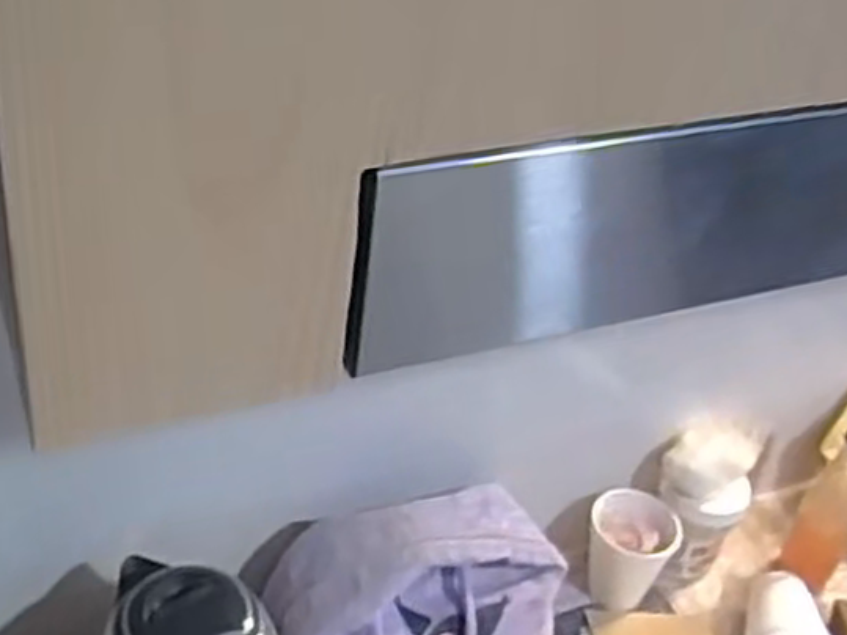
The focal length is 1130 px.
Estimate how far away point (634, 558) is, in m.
0.964
